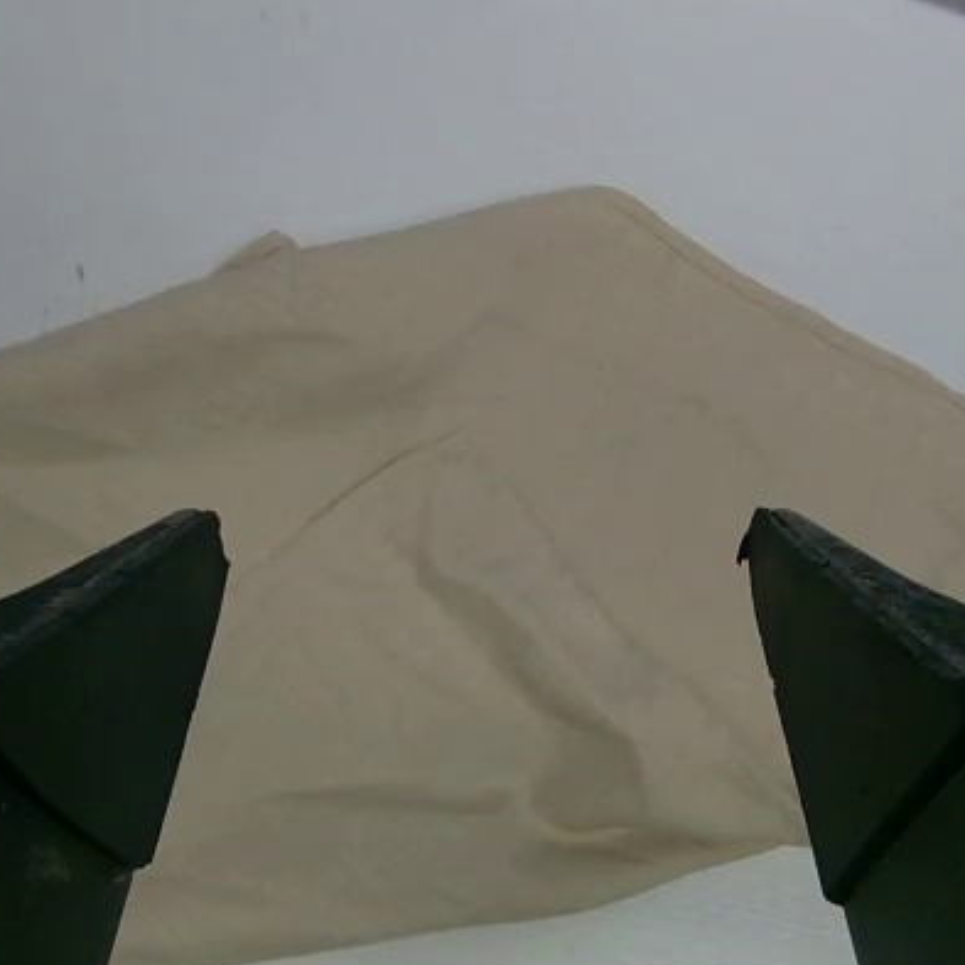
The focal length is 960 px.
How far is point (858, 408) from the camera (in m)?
0.469
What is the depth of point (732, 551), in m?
0.441
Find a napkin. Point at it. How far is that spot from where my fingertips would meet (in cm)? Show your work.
Where the fingertips would meet: at (484, 528), depth ≈ 14.9 cm
Napkin: at (470, 460), depth ≈ 43.0 cm
Forward = object depth - fingertip depth = 43.0 - 14.9 = 28.1 cm
Right of the fingertips ≈ -1.8 cm
Down from the fingertips ≈ 0.0 cm
Total distance = sqrt(forward^2 + right^2 + down^2) = sqrt(28.1^2 + (-1.8)^2 + 0.0^2) = 28.2 cm
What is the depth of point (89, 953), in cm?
10.5
